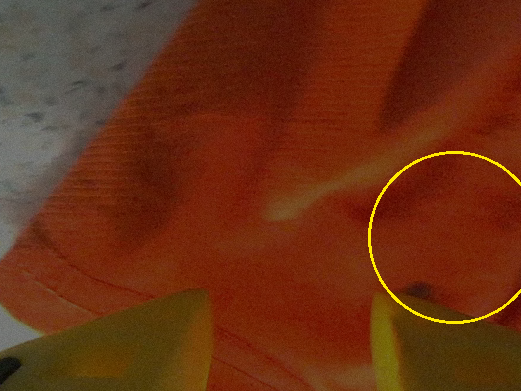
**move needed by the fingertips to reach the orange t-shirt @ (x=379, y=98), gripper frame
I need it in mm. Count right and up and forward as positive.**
[+21, +33, +36]

